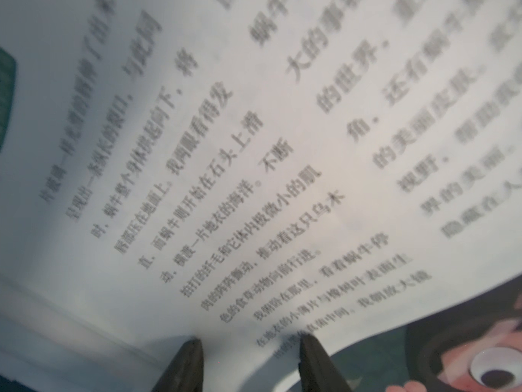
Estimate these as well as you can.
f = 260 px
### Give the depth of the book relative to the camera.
About 0.061 m

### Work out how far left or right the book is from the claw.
0.003 m left

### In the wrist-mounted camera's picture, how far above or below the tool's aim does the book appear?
0.067 m up

